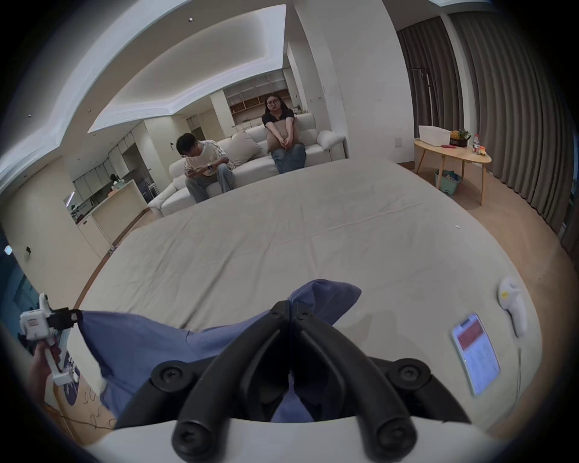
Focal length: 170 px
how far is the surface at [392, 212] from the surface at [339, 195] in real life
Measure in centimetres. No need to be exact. Approximately 20 centimetres
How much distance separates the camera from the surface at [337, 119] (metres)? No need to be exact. Approximately 1.51 metres
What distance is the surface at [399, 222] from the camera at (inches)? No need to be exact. Approximately 15 inches
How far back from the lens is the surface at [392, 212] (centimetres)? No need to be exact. Approximately 42 centimetres
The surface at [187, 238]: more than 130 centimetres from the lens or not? No
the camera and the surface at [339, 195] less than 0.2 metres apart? No
